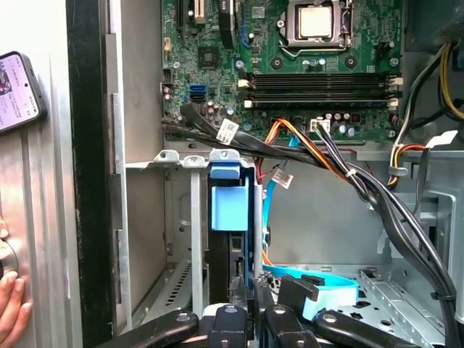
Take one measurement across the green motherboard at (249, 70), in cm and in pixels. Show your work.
Actual size ≈ 24.1 cm
Endpoints: (164, 70), (400, 70)
Size in the image = 400 - 164 = 236 px
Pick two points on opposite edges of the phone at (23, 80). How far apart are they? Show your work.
Actual size ≈ 7.7 cm
Endpoints: (23, 54), (23, 125)
Size in the image = 125 - 54 = 71 px
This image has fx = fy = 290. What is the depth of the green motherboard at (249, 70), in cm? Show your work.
Distance from the camera = focal length × actual size / size in the image = 290 × 24.1 / 236 = 29.6 cm
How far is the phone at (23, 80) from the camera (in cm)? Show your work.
Distance from the camera = focal length × actual size / size in the image = 290 × 7.7 / 71 = 31.5 cm
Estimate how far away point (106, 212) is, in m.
0.155
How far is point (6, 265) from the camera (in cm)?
34.2
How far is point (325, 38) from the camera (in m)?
0.288
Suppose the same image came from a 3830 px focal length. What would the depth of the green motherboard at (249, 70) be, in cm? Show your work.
Distance from the camera = focal length × actual size / size in the image = 3830 × 24.1 / 236 = 391.1 cm
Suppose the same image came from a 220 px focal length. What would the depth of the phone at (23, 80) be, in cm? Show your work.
Distance from the camera = focal length × actual size / size in the image = 220 × 7.7 / 71 = 23.9 cm
